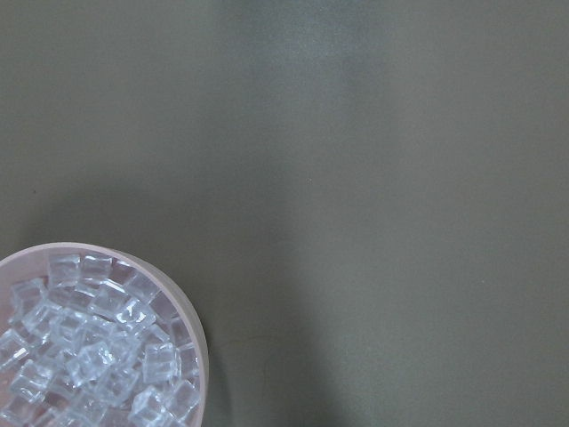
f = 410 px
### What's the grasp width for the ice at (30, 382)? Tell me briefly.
I'd estimate 0.026m.

